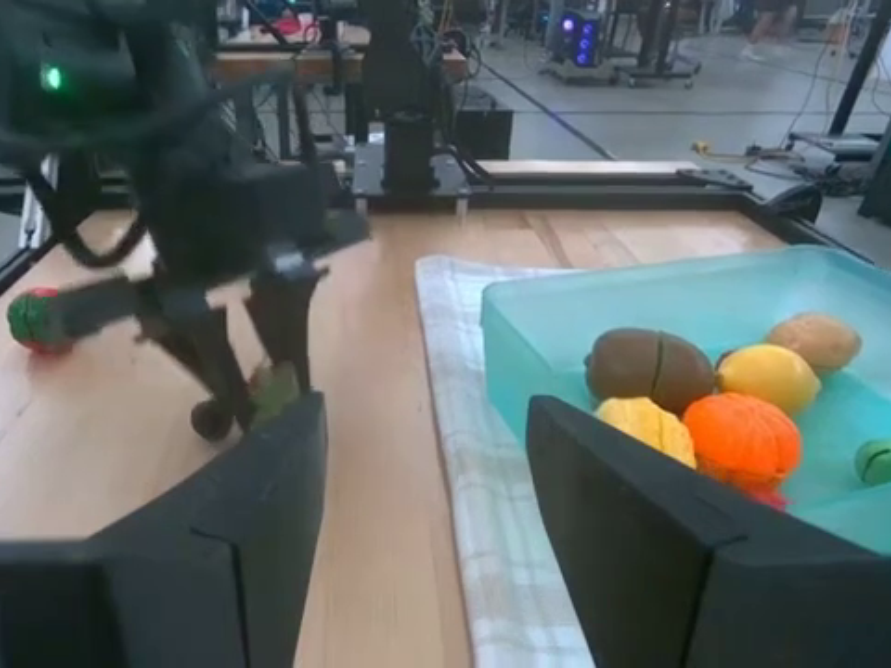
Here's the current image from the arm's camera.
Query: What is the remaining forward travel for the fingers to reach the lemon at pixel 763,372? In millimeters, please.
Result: 201 millimeters.
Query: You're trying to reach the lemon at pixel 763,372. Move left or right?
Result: Right.
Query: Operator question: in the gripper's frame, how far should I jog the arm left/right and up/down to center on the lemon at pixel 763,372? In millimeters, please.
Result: Right: 206 millimeters / down: 81 millimeters.
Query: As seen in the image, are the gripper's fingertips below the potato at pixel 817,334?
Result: Yes.
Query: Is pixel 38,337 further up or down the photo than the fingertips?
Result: Up.
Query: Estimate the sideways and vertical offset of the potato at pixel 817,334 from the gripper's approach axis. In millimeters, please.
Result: Right: 260 millimeters / down: 74 millimeters.
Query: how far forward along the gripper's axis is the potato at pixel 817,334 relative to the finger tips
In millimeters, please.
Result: 238 millimeters.
